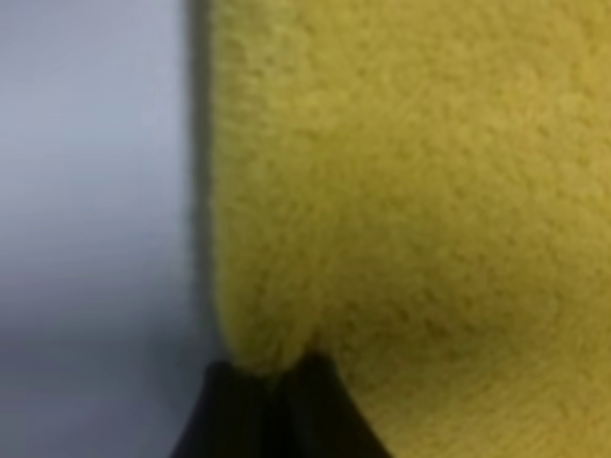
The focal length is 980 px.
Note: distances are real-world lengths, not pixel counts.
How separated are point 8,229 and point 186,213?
2.0cm

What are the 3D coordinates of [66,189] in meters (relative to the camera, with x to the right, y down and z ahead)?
(-0.027, -0.004, 0.110)

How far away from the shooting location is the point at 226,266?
11.5cm

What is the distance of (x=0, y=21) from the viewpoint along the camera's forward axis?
101mm

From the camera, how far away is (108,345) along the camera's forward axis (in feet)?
0.392

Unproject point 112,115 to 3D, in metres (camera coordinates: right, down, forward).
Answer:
(-0.021, -0.013, 0.107)

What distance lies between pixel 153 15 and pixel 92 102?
0.012 metres

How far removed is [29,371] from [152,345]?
15 mm

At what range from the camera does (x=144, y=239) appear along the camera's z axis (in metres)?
0.114

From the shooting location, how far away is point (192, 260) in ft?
0.382

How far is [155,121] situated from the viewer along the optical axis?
0.108 m

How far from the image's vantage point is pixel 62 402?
0.122m

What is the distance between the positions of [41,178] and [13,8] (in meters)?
0.019

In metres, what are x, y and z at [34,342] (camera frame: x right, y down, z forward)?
(-0.033, 0.014, 0.117)

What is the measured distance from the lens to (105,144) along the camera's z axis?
0.356ft

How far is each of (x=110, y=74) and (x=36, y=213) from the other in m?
0.019

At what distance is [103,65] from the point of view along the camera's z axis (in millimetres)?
105
